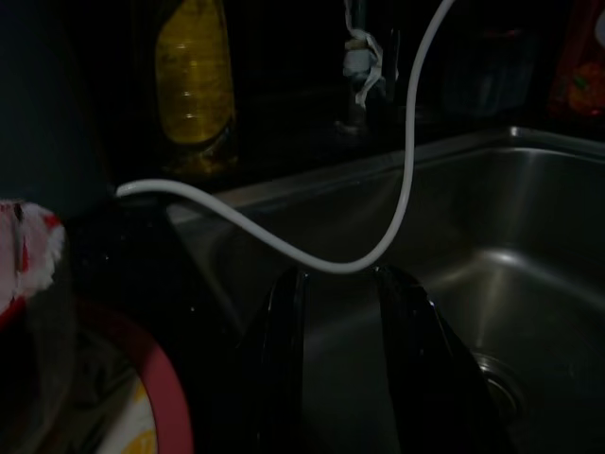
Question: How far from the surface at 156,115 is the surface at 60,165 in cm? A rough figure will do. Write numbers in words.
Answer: eleven centimetres

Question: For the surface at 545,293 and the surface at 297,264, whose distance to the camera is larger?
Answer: the surface at 545,293

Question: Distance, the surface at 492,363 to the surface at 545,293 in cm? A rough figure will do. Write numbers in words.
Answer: fifteen centimetres

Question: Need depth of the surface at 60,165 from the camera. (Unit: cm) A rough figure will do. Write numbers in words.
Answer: twenty-seven centimetres

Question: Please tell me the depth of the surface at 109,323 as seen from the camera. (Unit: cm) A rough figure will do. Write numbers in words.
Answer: seventeen centimetres

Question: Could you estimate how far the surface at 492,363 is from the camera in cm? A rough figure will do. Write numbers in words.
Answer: forty-six centimetres

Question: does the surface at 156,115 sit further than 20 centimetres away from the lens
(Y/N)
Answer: Y

